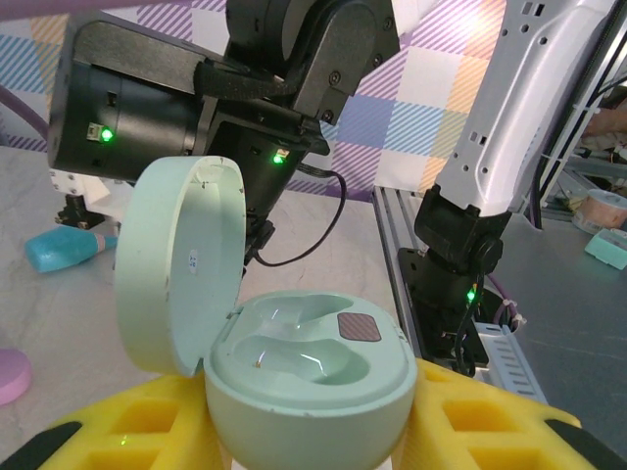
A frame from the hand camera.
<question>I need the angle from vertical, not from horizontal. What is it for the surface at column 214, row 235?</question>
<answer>15 deg</answer>
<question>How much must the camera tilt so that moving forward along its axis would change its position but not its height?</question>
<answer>33 deg</answer>
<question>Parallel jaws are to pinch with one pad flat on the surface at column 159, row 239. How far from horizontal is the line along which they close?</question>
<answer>40 deg</answer>
